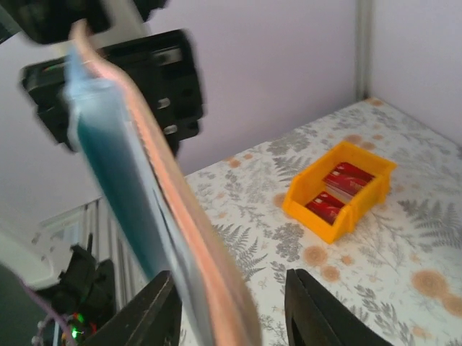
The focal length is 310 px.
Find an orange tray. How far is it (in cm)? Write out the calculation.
Position in the image: (307, 187)
Edge pixels: (302, 223), (376, 155)
Size in pixels = sqrt((376 - 302)^2 + (223 - 155)^2) = 100 px
True size ≈ 18.5 cm
Distance from the camera = focal length * true size / size in pixels = 310 * 18.5 / 100 = 57.4 cm
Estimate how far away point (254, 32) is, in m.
0.67
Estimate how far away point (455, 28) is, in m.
0.54
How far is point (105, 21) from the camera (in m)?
0.15
